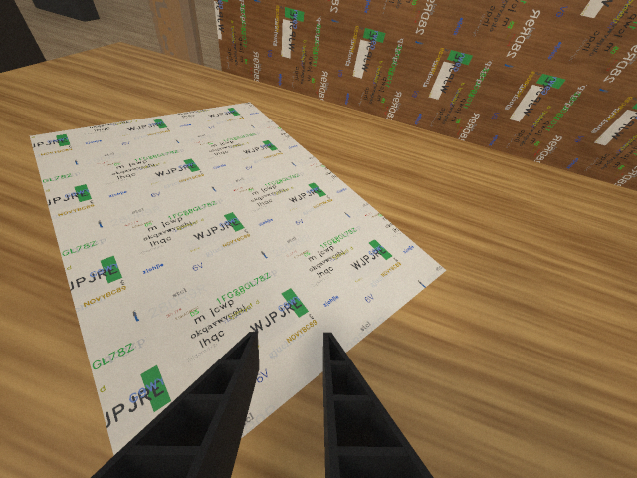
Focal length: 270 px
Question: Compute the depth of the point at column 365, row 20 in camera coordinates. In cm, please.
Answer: 51.2 centimeters

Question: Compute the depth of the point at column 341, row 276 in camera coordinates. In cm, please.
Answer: 18.4 centimeters

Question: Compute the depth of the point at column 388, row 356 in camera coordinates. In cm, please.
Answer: 15.3 centimeters

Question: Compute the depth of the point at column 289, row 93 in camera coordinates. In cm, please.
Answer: 37.0 centimeters

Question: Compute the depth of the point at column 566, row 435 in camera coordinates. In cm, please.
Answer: 14.0 centimeters

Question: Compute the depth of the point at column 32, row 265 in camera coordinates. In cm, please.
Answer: 15.7 centimeters

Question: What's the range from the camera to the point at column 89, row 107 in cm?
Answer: 27.5 centimeters

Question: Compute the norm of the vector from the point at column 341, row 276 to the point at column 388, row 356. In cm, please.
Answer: 5.7 centimeters

